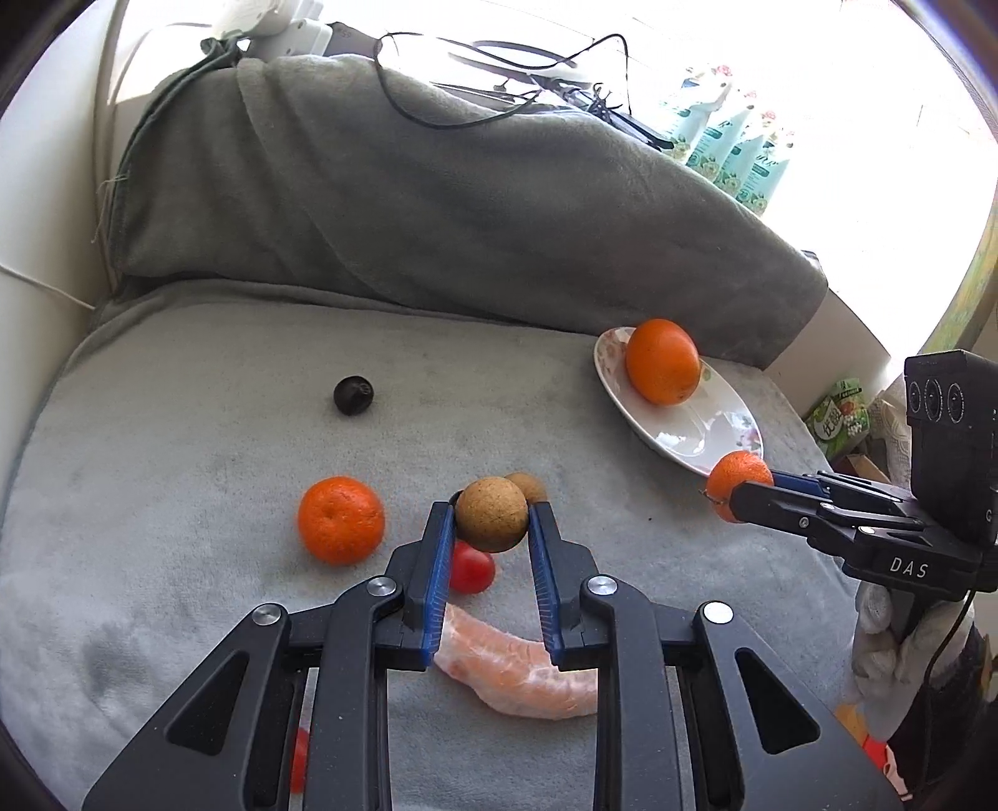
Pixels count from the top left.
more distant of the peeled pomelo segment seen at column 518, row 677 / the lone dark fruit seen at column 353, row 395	lone dark fruit
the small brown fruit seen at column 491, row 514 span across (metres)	0.022
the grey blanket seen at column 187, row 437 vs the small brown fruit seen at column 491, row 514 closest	small brown fruit
